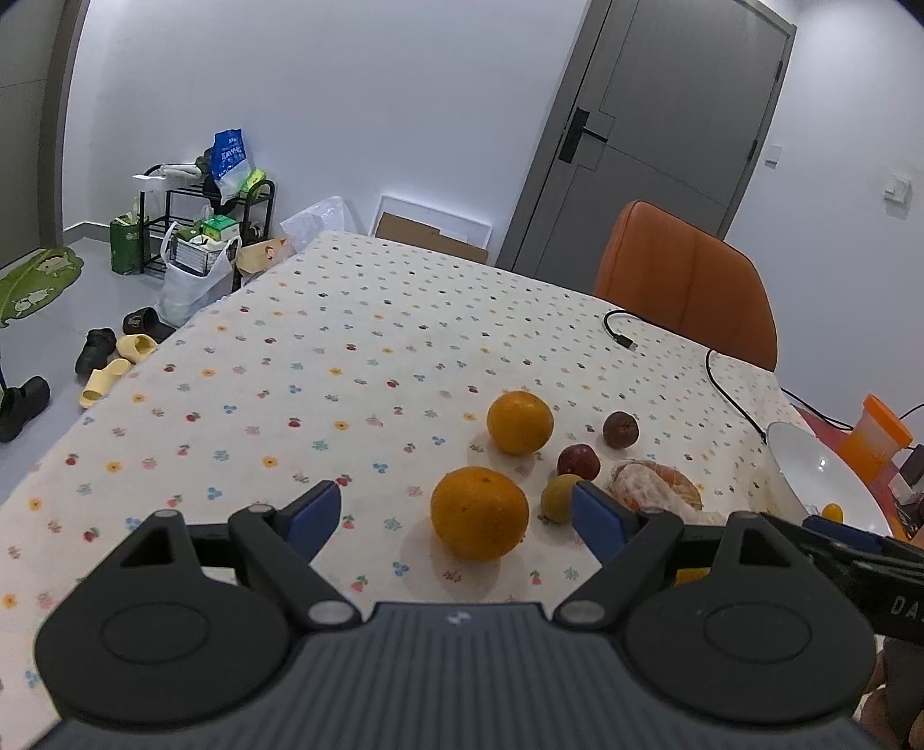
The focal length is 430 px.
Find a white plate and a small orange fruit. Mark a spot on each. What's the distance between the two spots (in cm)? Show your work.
White plate: at (807, 475), depth ≈ 32.5 cm
Small orange fruit: at (479, 514), depth ≈ 16.8 cm
Gap in the image plane ≈ 35.0 cm
Depth gap = 32.5 − 16.8 = 15.7 cm
Straight-line distance = √(gap in the image plane² + depth gap²) = √(35.0² + 15.7²) = 38.4 cm
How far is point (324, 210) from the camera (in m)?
1.450
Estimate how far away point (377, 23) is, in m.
1.189
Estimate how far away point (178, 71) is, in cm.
123.5
